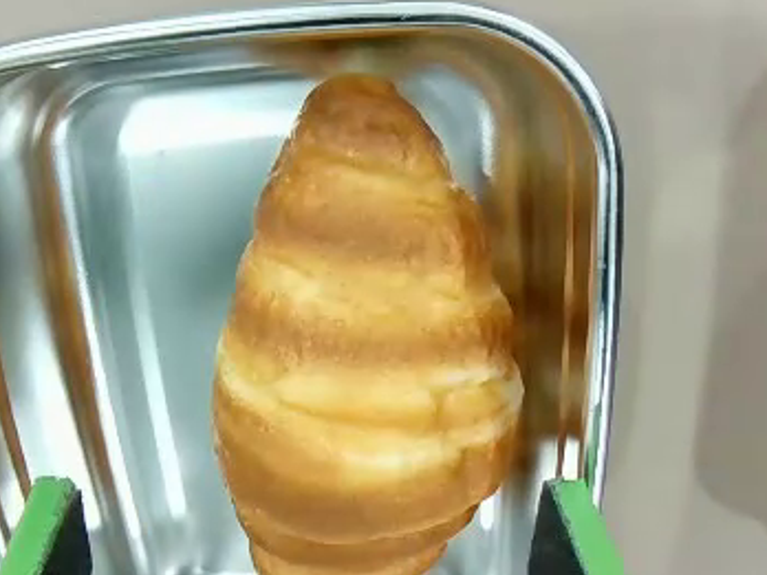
The bread at (360, 346) measures 2.6 inches across.
The estimated depth of the bread at (360, 346) from the camera is 5.9 inches.
